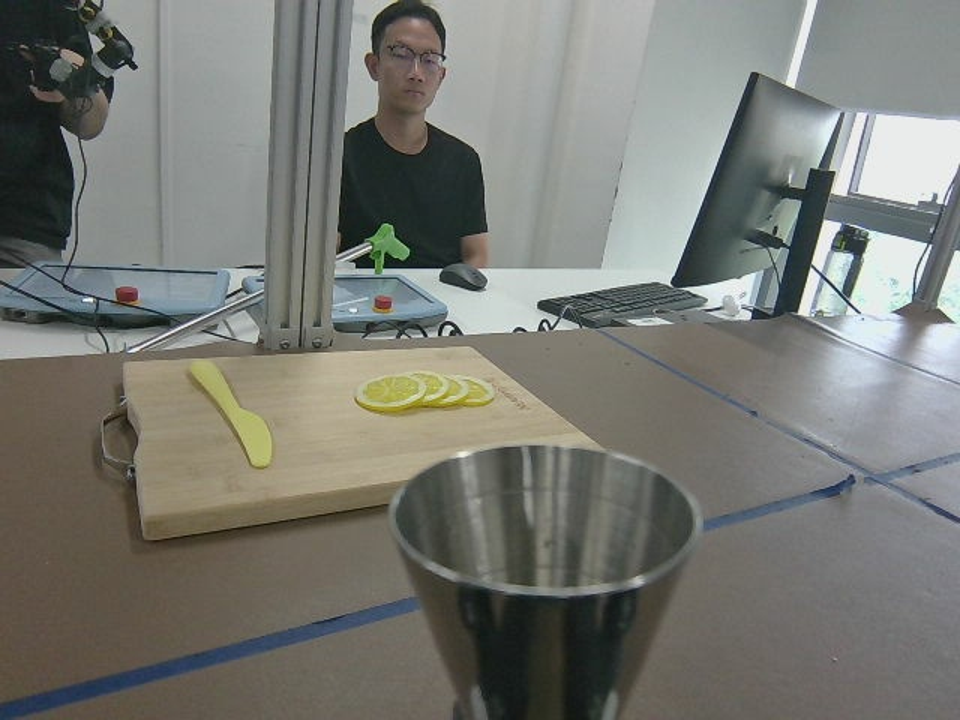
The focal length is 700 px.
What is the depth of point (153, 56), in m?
2.185
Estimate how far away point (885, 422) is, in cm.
74.2
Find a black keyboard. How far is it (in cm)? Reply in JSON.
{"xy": [594, 308], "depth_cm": 135.2}
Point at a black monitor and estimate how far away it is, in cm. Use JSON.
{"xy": [782, 138], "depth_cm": 110.6}
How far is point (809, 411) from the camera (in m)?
0.744
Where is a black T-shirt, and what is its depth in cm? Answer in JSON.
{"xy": [428, 194], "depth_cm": 179.3}
